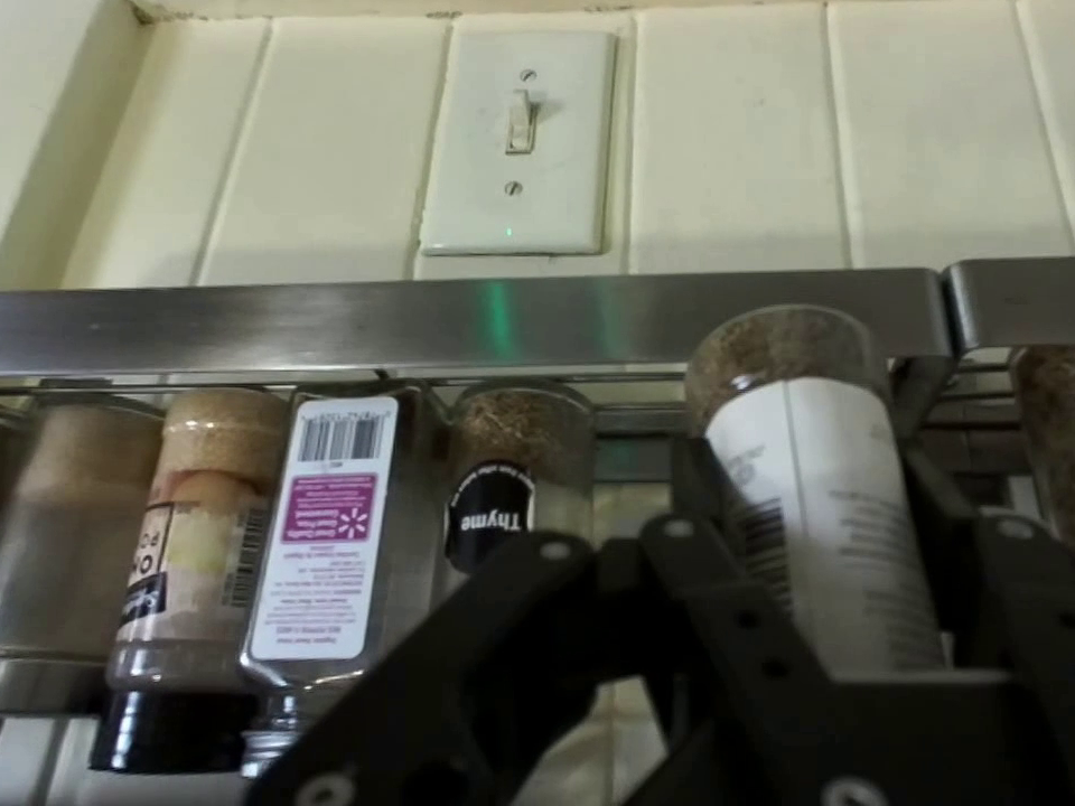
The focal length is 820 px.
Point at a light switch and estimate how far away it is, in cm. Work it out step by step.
Position in the image: (521, 136)
Opposite edges: (436, 138), (607, 149)
Span in pixels = sqrt((607 - 436)**2 + (149 - 138)**2) = 171 px
Real span ~ 7.1 cm
Depth = focal length * real span / span in pixels = 820 * 7.1 / 171 = 34.0 cm
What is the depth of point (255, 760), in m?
0.196
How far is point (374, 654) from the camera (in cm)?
20.2
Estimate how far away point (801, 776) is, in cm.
7.1
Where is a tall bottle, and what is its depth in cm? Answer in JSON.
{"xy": [352, 541], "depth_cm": 21.2}
